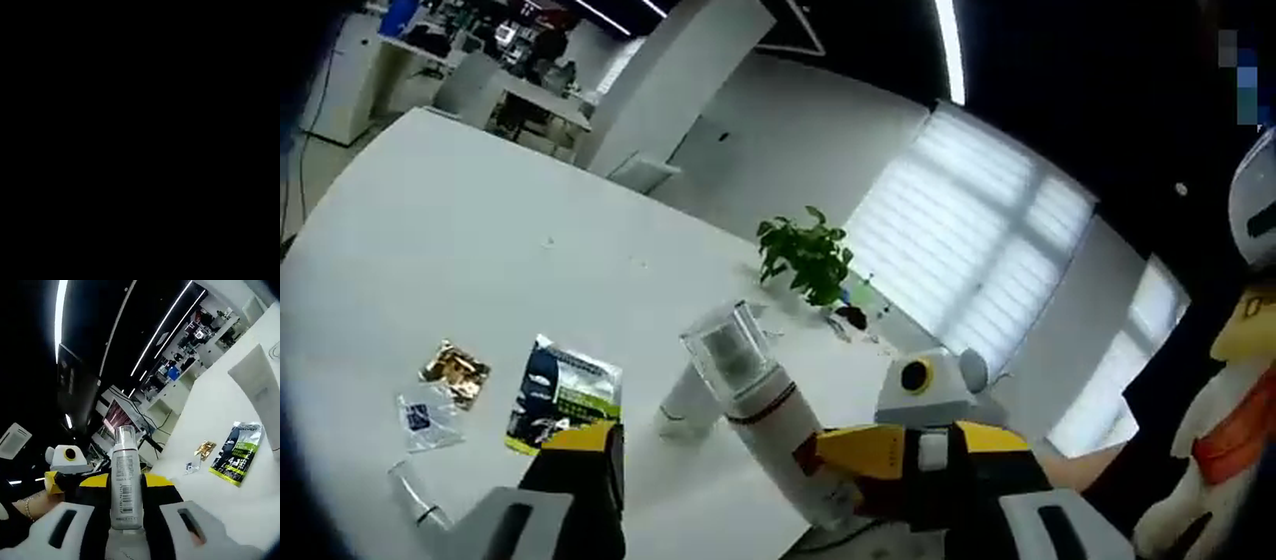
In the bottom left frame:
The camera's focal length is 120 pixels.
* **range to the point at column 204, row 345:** 163 cm
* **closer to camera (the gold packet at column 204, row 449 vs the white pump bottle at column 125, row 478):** The white pump bottle
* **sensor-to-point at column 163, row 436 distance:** 314 cm
